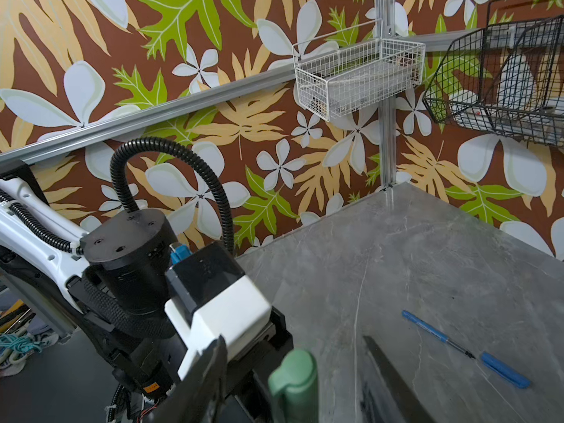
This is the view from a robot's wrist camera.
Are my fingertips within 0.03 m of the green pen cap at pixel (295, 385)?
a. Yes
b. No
a. Yes
